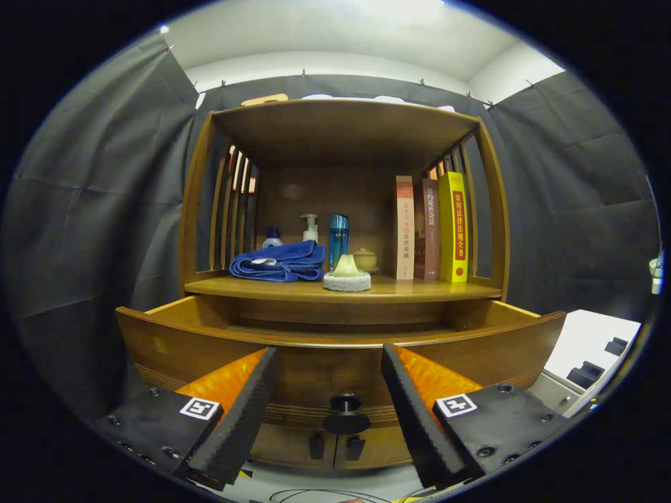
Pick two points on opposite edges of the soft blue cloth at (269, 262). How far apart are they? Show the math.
Physical size ≈ 22.2 cm
Edges: (230, 265), (324, 259)
Size in the image = √((324 - 230)² + (265 - 259)²) = 94 px
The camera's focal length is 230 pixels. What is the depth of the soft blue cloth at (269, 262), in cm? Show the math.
Distance from the camera = focal length × physical size / size in the image = 230 × 22.2 / 94 = 54.3 cm
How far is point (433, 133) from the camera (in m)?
0.468
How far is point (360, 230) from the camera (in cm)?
75.9
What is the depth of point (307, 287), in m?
0.426
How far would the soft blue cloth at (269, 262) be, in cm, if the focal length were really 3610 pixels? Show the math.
Distance from the camera = focal length × physical size / size in the image = 3610 × 22.2 / 94 = 852.6 cm
